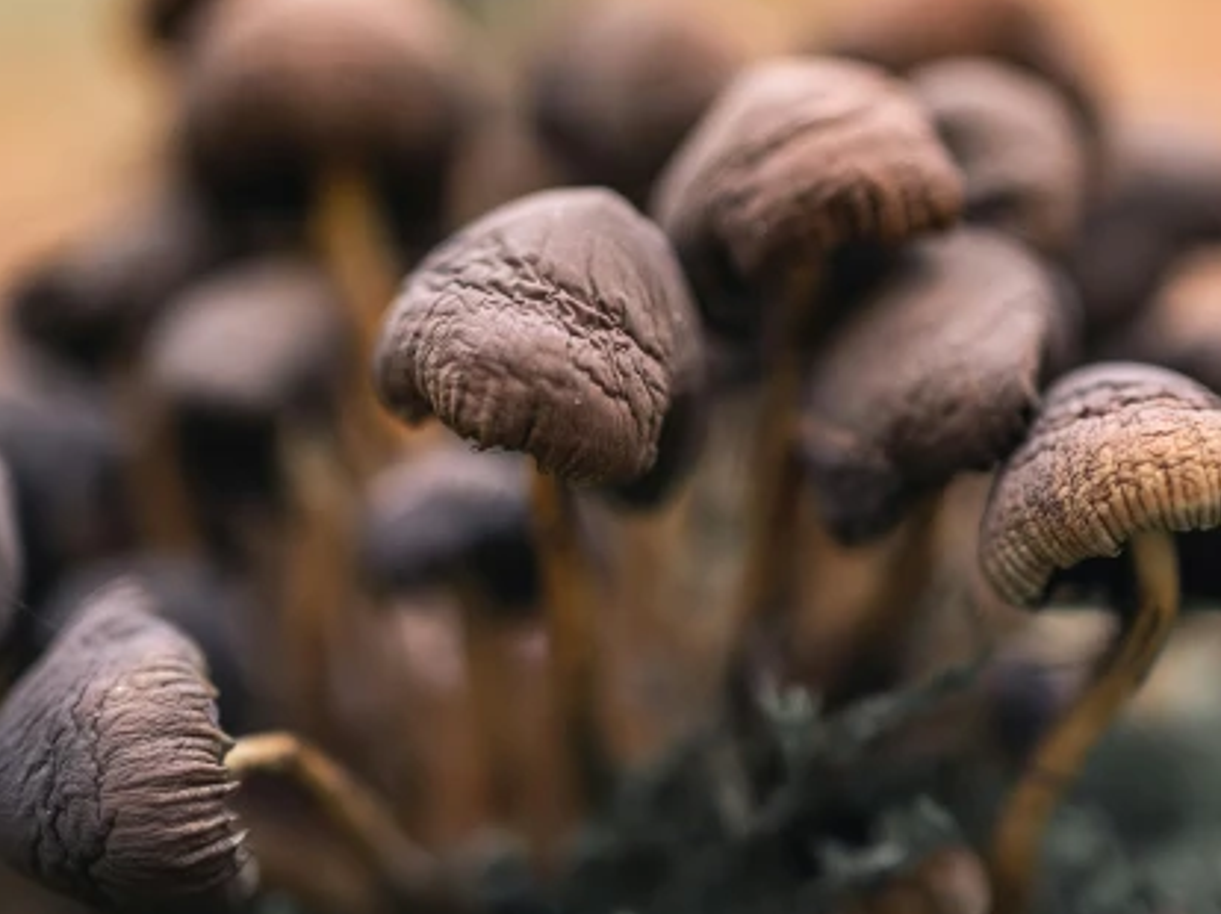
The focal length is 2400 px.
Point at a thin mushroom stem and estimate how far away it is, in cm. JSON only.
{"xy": [1080, 732], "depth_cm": 14.6}
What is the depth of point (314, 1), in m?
0.17
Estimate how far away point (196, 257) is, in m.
0.19
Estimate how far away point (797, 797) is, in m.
0.15
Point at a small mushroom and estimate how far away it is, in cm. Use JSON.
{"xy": [552, 384], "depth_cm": 12.7}
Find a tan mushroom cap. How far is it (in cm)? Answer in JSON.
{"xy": [1142, 487], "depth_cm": 12.6}
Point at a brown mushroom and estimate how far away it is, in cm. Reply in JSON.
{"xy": [780, 255], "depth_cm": 14.0}
